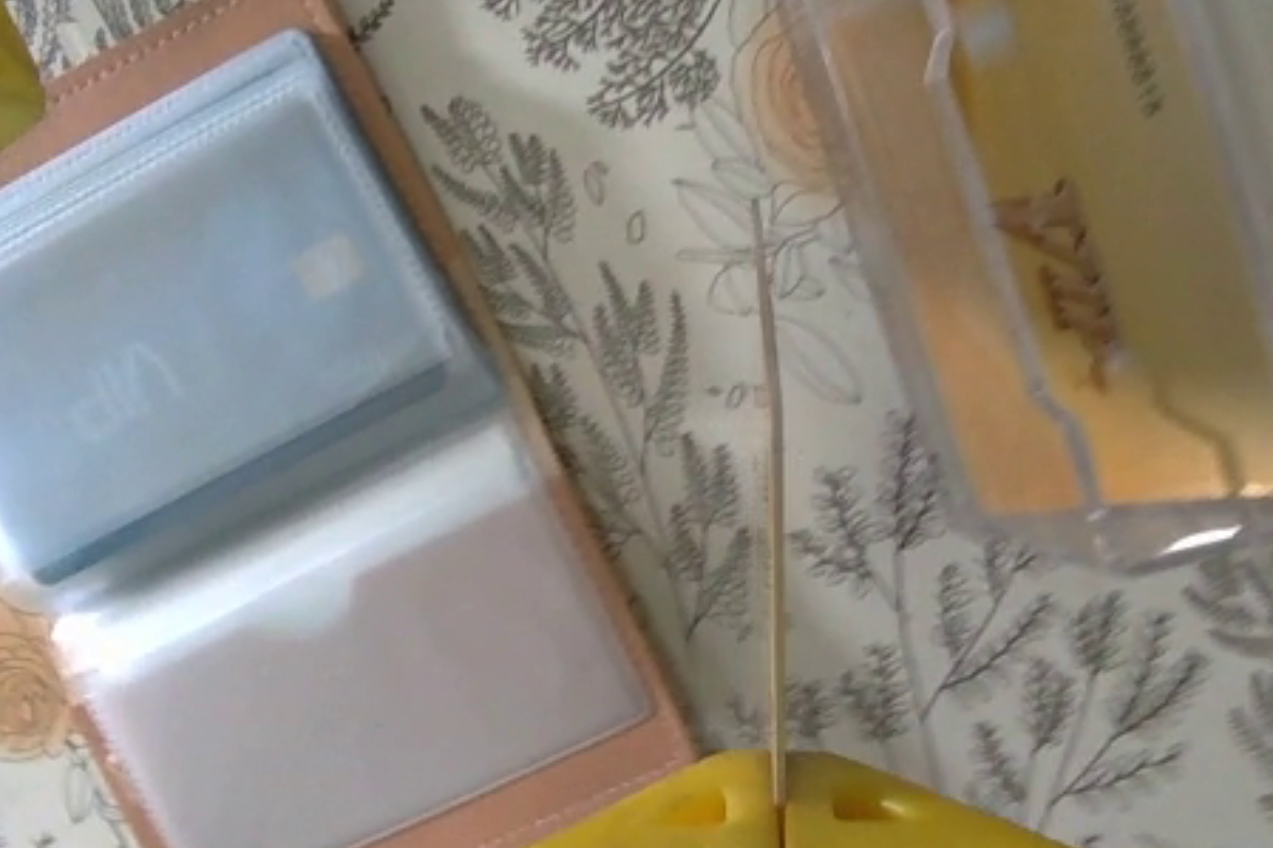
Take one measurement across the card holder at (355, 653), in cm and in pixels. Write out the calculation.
True size ≈ 9.4 cm
Edge pixels: (41, 600), (505, 348)
Apparent size = √((505 - 41)² + (600 - 348)²) = 528 px
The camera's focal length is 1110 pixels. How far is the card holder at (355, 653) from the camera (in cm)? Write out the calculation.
Depth = focal length · true size / apparent size = 1110 · 9.4 / 528 = 19.8 cm
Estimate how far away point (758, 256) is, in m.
0.196
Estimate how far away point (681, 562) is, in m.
0.205
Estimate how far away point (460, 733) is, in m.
0.198
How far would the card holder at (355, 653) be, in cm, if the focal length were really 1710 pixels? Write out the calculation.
Depth = focal length · true size / apparent size = 1710 · 9.4 / 528 = 30.4 cm
